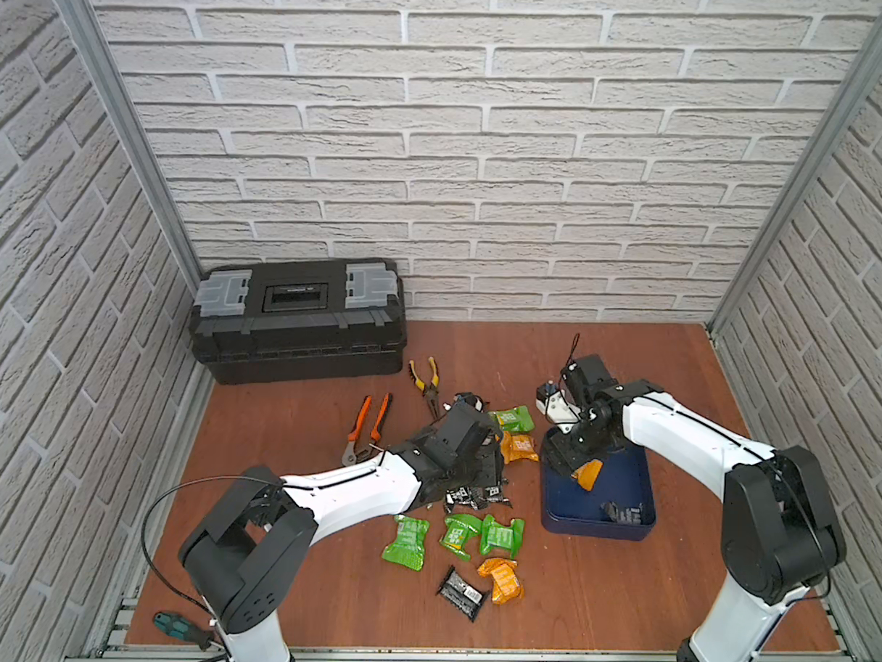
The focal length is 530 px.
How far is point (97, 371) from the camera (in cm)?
84.0
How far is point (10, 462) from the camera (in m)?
0.670
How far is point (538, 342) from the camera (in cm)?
120.7
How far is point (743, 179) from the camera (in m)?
0.995
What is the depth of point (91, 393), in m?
0.824
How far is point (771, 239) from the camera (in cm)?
105.3
